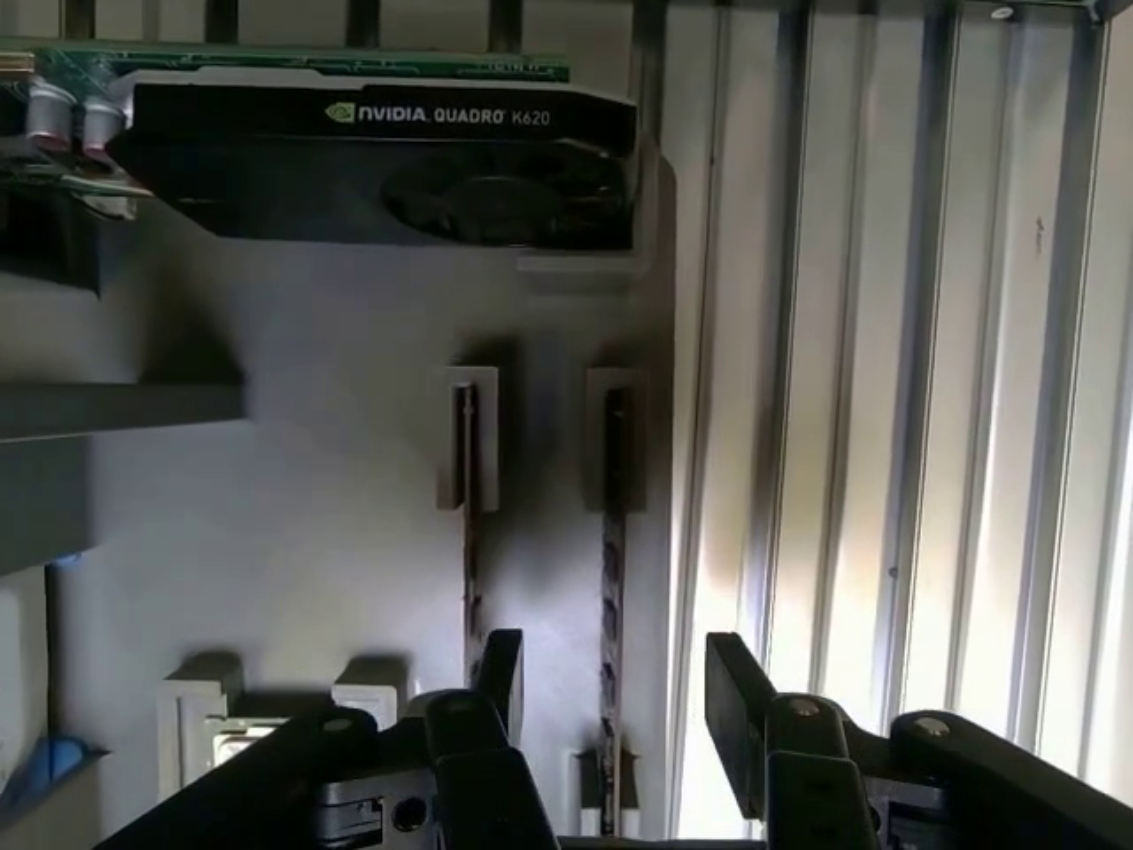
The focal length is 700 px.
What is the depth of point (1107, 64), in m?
0.18
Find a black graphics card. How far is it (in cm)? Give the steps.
Position in the image: (360, 160)
Opposite edges: (106, 148), (634, 171)
Apparent span = sqrt((634 - 106)^2 + (171 - 148)^2) = 529 px
True span: about 9.0 cm
Depth = focal length * true span / apparent span = 700 * 9.0 / 529 = 11.9 cm
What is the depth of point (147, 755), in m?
0.20
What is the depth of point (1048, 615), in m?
0.20
